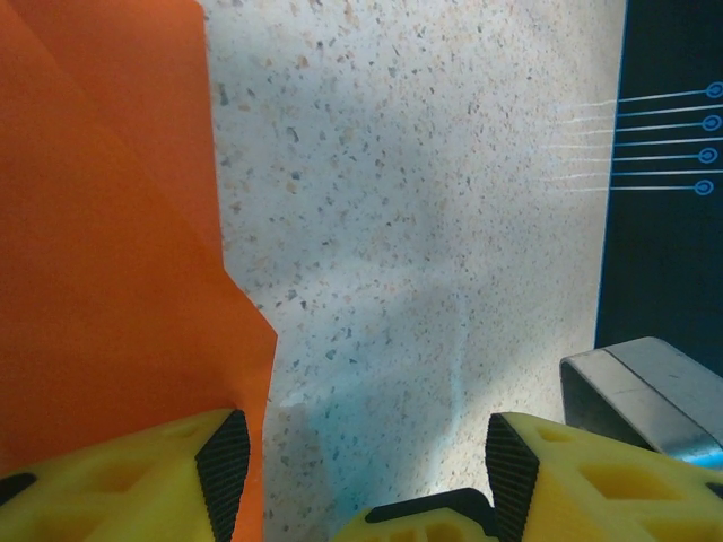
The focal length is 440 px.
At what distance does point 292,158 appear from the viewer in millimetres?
115

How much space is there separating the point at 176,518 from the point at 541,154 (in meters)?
0.29

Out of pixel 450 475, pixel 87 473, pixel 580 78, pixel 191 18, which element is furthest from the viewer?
pixel 580 78

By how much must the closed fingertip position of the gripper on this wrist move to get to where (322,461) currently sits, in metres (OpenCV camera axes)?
(-0.013, 0.026, 0.044)

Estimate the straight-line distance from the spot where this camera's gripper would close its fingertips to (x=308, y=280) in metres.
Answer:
0.05

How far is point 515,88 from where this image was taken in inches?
9.46

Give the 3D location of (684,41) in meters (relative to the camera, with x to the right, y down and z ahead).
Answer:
(0.384, -0.273, 0.518)

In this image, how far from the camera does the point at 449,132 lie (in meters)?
0.18

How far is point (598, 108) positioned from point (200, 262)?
45.2 cm

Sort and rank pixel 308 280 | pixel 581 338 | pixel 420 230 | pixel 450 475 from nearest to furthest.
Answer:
pixel 308 280 → pixel 420 230 → pixel 450 475 → pixel 581 338

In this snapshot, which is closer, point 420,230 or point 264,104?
point 264,104

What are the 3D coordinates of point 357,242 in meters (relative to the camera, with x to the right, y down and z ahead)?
(-0.001, -0.009, 0.141)

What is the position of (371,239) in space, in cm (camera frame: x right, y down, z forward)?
(0.3, -1.0, 14.6)

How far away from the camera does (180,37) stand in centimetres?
8.7

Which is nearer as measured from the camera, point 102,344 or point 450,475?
point 102,344

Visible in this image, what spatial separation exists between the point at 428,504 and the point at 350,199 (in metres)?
0.10

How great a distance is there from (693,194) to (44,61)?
64.1cm

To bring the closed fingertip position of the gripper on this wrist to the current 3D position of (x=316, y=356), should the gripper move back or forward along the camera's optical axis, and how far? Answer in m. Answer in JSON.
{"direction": "forward", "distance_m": 0.037}

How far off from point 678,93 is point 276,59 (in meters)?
0.60

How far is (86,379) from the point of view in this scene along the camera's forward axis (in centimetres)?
7.3

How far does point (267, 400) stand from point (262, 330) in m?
0.02

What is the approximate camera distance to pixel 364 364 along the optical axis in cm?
15.0

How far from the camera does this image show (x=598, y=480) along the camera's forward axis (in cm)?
6.9

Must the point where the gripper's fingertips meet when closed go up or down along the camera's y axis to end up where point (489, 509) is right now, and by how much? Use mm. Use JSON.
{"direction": "down", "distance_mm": 38}

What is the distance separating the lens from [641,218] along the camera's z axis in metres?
0.56

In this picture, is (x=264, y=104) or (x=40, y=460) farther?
(x=264, y=104)

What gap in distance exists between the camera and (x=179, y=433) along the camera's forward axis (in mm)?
78
